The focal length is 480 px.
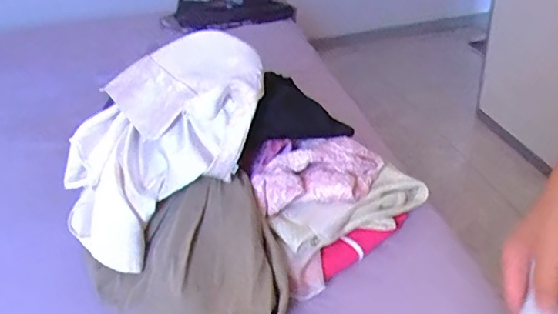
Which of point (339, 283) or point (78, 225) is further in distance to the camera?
point (78, 225)

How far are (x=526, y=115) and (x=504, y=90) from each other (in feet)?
0.412

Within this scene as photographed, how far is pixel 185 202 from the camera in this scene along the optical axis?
2.159ft

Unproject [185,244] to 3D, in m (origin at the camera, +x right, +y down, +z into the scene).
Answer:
(-0.120, 0.112, 0.617)

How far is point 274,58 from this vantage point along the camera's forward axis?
1.588 metres

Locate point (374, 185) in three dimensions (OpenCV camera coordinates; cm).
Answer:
(14.6, 4.3, 73.5)

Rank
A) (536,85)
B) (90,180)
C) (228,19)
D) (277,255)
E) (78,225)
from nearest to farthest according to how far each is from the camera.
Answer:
1. (277,255)
2. (78,225)
3. (90,180)
4. (228,19)
5. (536,85)

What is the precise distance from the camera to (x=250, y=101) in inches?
26.09

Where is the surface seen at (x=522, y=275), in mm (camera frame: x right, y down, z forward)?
(218, 106, 434)

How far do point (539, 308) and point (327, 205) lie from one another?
32.2 centimetres

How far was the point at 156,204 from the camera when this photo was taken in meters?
0.681

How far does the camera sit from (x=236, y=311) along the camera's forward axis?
557mm

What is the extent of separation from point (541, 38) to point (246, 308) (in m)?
1.675

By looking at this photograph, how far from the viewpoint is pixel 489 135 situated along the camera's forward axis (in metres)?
1.887

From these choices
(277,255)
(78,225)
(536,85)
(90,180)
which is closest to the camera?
(277,255)

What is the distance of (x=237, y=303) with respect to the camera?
56.4 cm

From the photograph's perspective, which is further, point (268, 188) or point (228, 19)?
point (228, 19)

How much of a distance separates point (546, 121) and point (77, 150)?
1.682 metres

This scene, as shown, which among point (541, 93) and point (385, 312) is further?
point (541, 93)

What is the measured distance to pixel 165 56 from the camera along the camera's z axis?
2.352ft

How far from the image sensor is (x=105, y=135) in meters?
0.768

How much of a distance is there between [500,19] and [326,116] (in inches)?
50.14

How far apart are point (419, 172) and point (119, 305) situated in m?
1.456
